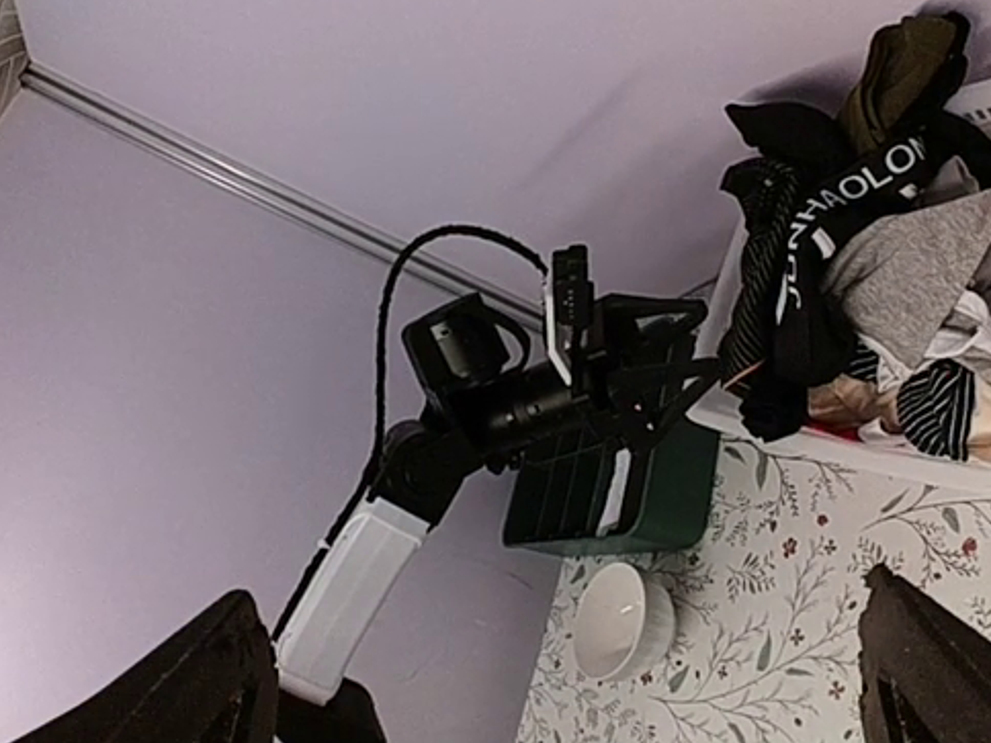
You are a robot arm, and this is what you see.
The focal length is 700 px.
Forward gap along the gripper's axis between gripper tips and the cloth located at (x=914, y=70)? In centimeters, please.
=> 36.6 centimeters
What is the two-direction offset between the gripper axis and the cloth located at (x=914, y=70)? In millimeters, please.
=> Right 238 millimeters, up 37 millimeters
